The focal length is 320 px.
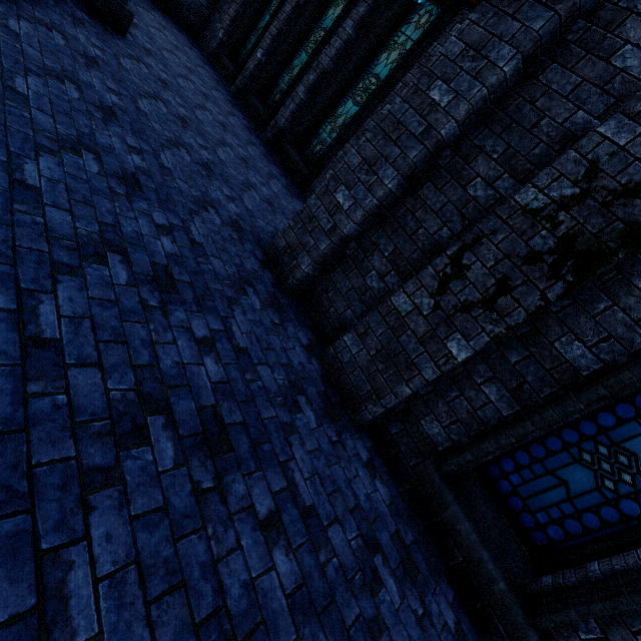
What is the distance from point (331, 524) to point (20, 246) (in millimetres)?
3002

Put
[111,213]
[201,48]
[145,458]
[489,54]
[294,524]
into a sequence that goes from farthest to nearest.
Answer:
1. [201,48]
2. [489,54]
3. [111,213]
4. [294,524]
5. [145,458]

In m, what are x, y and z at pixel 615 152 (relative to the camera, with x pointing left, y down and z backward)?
(-2.39, -1.36, -2.60)

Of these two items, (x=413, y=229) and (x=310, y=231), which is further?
(x=310, y=231)

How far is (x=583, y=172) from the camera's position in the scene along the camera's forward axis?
8.87 feet

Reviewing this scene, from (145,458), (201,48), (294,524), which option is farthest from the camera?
(201,48)

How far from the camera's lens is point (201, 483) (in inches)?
79.6

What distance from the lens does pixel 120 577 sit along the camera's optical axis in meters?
1.49

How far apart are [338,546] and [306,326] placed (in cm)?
255

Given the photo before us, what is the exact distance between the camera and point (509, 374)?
122 inches

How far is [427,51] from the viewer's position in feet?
23.5

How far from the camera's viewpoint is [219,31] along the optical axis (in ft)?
40.1

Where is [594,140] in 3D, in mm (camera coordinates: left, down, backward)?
(-2294, -1505, -2684)

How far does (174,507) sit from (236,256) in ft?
9.98

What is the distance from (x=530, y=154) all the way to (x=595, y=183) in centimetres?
78

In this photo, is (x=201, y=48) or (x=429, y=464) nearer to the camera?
(x=429, y=464)

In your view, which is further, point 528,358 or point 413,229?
point 413,229

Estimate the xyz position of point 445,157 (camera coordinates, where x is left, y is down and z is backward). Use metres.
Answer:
(-1.44, -1.88, -3.70)

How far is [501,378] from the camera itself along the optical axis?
124 inches

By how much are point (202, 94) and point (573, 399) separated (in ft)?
33.2

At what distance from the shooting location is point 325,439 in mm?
3145

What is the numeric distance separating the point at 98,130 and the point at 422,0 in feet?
28.7

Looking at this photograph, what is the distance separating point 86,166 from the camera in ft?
10.4
